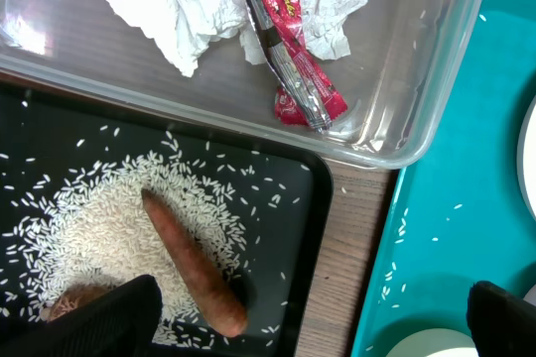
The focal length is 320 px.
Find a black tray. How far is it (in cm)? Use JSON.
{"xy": [47, 123], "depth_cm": 23.4}
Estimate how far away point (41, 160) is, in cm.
23.6
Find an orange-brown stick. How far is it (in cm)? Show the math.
Position in the image: (220, 307)
Opposite edges: (140, 192), (239, 334)
Apparent span = √((239 − 140)² + (334 − 192)²) = 173 px
Real span ≈ 12.7 cm
Depth = focal length × real span ÷ apparent span = 320 × 12.7 ÷ 173 = 23.5 cm
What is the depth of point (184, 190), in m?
0.245
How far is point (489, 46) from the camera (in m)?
0.249
